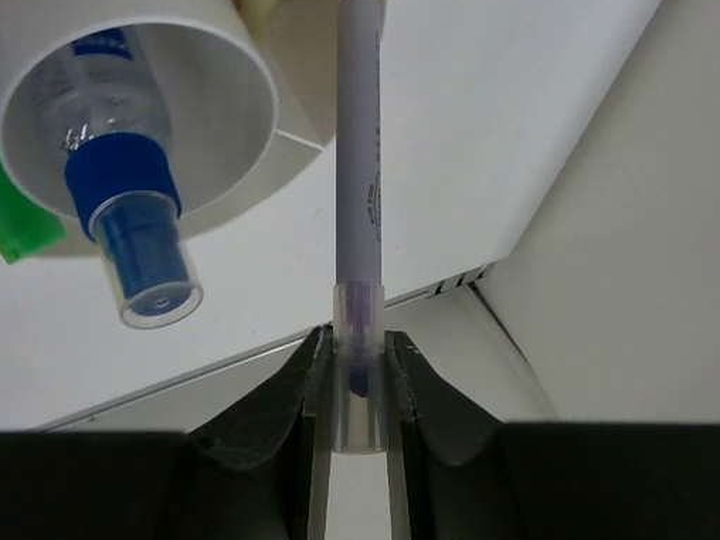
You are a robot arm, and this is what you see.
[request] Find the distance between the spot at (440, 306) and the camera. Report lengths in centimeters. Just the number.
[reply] 70.8
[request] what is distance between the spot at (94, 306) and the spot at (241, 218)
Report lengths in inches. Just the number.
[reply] 4.5
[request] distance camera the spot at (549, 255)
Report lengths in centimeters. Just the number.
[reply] 57.1
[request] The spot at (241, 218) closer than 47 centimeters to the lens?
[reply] yes
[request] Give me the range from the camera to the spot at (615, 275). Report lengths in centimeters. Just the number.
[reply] 49.3
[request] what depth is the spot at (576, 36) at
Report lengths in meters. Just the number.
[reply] 0.351
